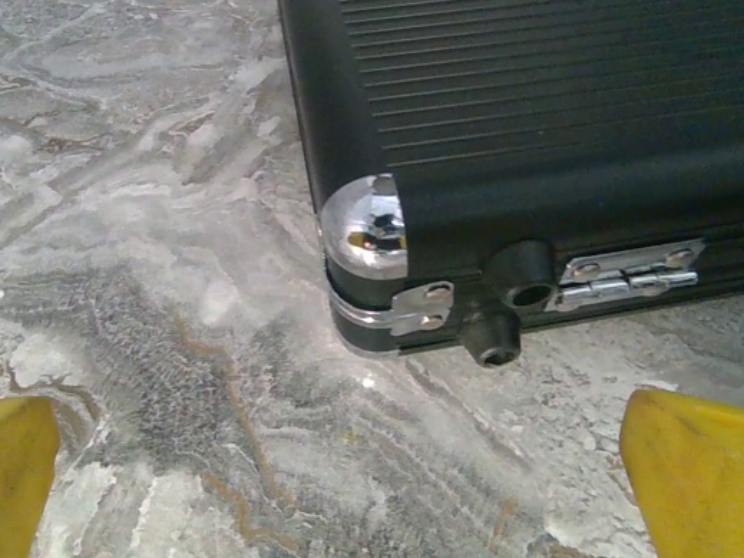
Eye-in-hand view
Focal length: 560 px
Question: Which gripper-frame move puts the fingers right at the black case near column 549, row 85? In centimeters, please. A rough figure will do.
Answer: Right by 5 centimetres, up by 4 centimetres, forward by 6 centimetres.

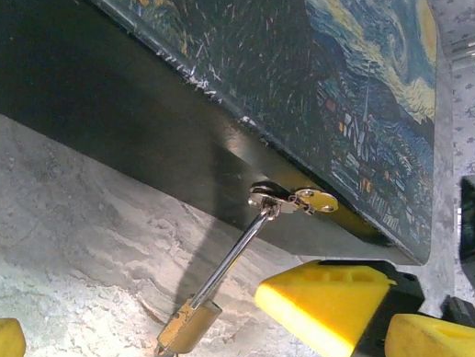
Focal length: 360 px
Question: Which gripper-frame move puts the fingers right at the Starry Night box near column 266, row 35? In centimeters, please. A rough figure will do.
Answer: Right by 2 centimetres, up by 7 centimetres, forward by 5 centimetres.

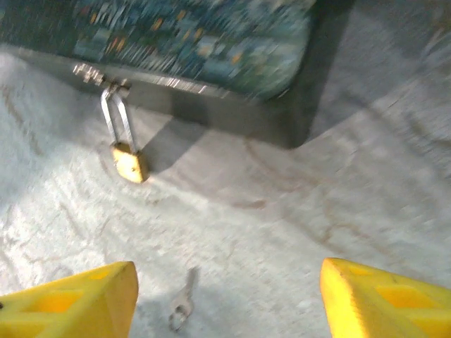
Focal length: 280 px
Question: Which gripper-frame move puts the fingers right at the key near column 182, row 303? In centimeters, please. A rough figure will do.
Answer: Left by 3 centimetres, down by 10 centimetres, forward by 7 centimetres.

